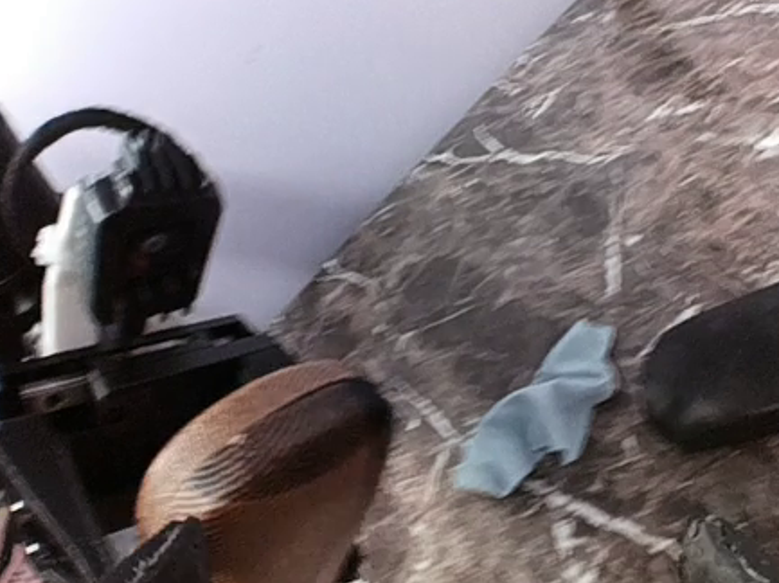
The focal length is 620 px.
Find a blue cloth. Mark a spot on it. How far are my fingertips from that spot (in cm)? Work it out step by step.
Where the fingertips would meet: at (446, 561), depth ~ 9.4 cm
Blue cloth: at (542, 418), depth ~ 30.9 cm
Ahead = object depth - fingertip depth = 30.9 - 9.4 = 21.5 cm
Right of the fingertips ~ 5.1 cm
Down from the fingertips ~ 3.6 cm
Distance = sqrt(ahead**2 + right**2 + down**2) = sqrt(21.5**2 + 5.1**2 + 3.6**2) = 22.4 cm
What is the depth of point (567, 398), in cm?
31.1
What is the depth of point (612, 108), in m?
0.493
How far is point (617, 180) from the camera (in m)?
0.429
